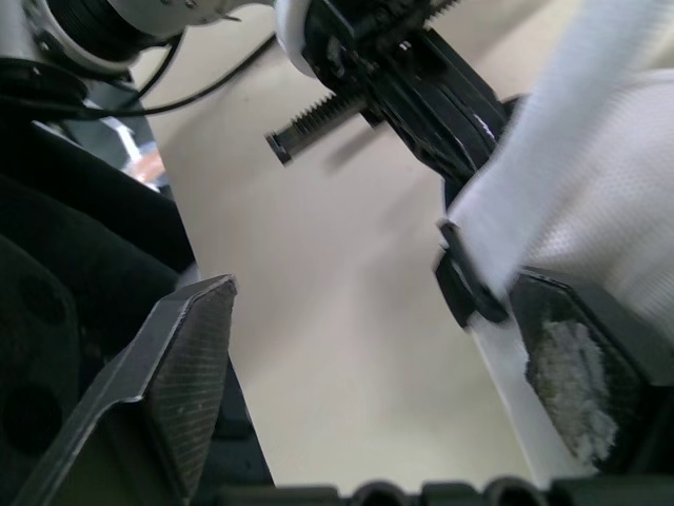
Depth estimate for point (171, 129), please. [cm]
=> About 34.6 cm
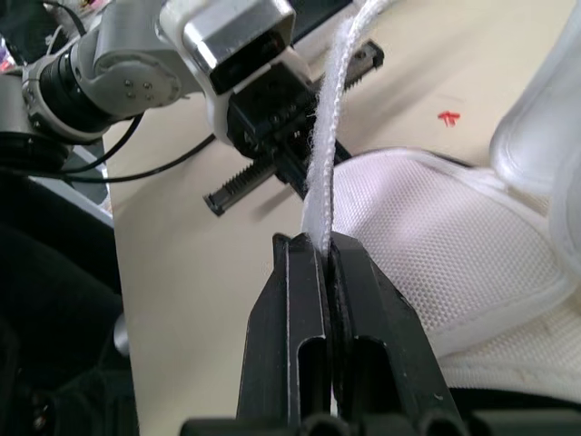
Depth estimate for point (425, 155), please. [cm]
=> About 14.8 cm
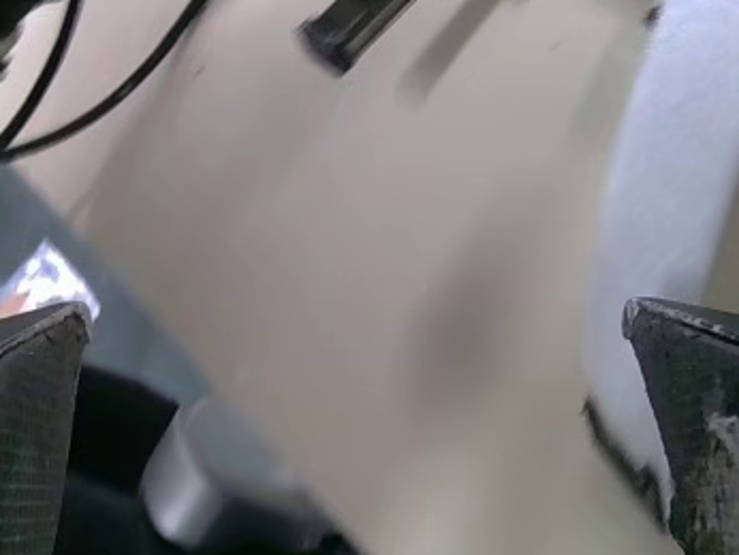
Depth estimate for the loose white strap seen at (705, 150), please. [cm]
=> About 11.3 cm
